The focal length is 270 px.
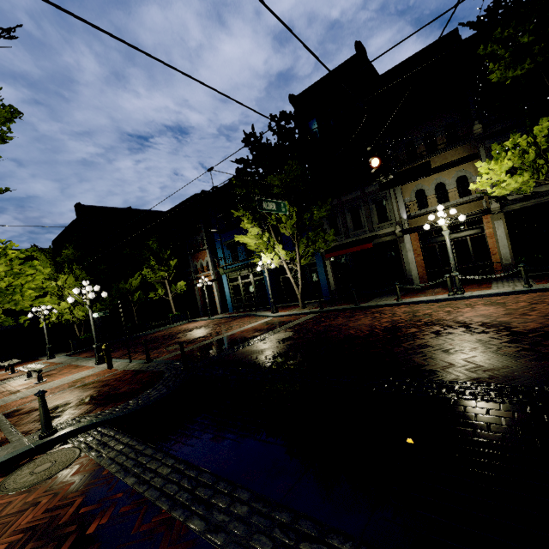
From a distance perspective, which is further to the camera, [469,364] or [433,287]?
[433,287]

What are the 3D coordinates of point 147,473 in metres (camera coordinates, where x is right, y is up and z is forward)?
(-1.68, -2.63, 3.62)

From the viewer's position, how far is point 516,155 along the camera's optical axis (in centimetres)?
891

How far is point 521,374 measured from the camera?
420cm

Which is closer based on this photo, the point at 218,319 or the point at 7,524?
the point at 7,524

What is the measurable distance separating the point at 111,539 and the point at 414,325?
8111 millimetres

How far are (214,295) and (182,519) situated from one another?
83.6 ft

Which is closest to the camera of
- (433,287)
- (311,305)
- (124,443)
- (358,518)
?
(358,518)

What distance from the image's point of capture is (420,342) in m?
6.60

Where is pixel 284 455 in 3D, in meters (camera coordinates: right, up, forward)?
(0.12, -2.26, 3.43)

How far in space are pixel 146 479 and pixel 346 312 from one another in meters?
10.8

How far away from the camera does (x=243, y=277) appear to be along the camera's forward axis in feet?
79.5

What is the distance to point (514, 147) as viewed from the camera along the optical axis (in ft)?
28.8

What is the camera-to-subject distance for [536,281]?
10508 millimetres

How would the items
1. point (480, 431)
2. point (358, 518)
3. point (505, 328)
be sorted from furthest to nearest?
point (505, 328)
point (480, 431)
point (358, 518)

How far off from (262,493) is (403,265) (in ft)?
50.8

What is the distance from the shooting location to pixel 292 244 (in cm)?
2073

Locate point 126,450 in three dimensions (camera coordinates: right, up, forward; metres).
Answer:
(-2.34, -2.78, 4.33)

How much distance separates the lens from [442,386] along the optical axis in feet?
14.1

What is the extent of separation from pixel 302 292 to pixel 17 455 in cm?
1362

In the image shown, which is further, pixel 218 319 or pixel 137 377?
pixel 218 319

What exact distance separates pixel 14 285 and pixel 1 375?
1462 centimetres

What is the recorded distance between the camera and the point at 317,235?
49.5ft
